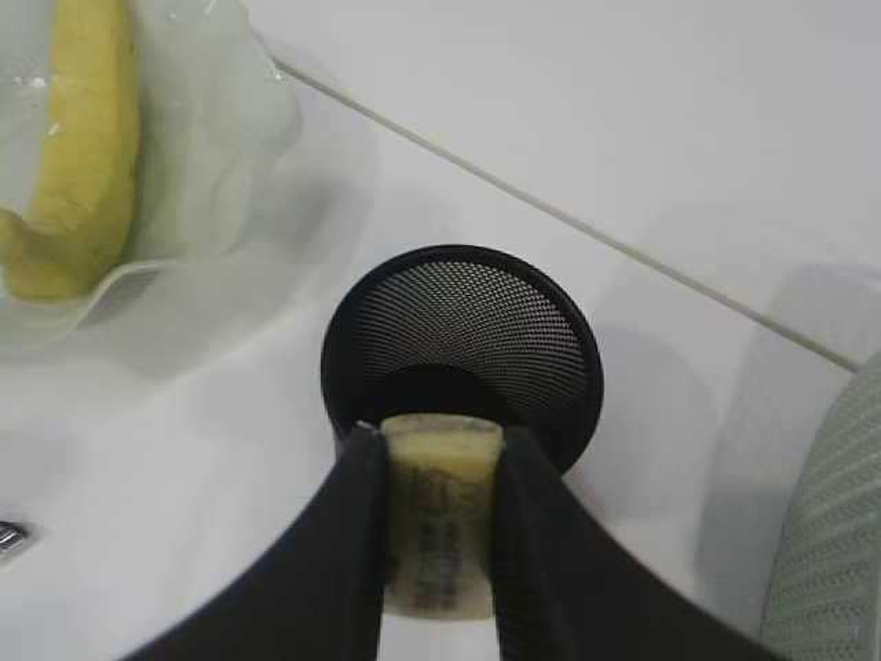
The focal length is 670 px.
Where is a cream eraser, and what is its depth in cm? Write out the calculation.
Location: (441, 517)
Endpoints: (441, 415), (441, 620)
Span in the image = 620 − 415 = 205 px
True span ≈ 3.3 cm
Depth = focal length × true span / span in the image = 670 × 3.3 / 205 = 10.8 cm
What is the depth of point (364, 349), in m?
0.24
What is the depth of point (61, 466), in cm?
27.5
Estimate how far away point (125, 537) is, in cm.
26.4
